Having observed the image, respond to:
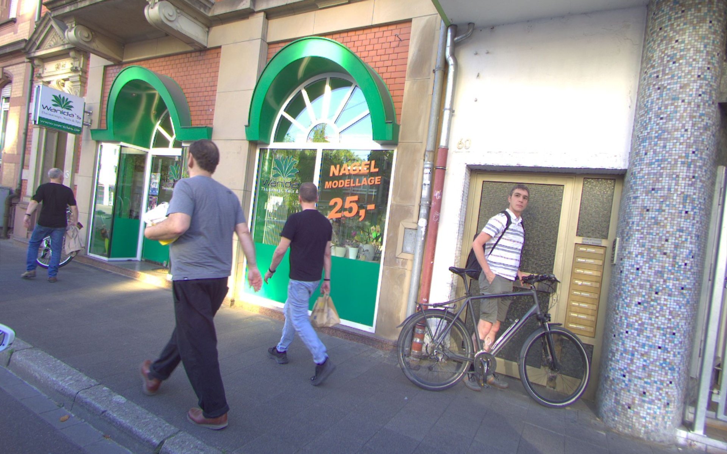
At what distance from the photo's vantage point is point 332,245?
12.0ft

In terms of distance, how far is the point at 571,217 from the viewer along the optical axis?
12.8 ft

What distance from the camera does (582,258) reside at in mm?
3860

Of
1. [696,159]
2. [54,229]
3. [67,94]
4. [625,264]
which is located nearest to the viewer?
[696,159]

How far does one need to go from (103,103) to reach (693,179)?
370 inches

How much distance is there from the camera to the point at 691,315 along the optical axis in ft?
9.91

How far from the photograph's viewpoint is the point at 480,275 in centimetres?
375

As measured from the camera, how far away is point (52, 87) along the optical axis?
8523mm

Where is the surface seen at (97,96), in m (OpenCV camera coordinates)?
(-5.45, -2.76, 7.60)

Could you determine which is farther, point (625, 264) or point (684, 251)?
point (625, 264)

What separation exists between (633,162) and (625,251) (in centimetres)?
81

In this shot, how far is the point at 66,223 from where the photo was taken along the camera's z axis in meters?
5.91

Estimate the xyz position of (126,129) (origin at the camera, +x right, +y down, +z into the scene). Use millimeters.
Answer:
(-4638, -2009, 7253)

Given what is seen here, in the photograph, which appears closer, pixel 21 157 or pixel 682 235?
pixel 682 235

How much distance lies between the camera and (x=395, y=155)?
461 centimetres

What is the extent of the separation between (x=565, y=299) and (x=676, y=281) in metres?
1.06

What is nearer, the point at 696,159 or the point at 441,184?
the point at 696,159

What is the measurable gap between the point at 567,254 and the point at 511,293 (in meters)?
0.77

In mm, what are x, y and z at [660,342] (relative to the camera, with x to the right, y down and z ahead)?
(2371, 811, 2994)

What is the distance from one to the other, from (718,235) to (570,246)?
44.3 inches

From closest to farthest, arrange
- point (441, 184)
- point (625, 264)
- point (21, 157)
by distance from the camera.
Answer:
point (625, 264) < point (441, 184) < point (21, 157)

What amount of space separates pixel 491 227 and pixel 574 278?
1081 mm

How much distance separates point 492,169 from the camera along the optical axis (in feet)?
13.7
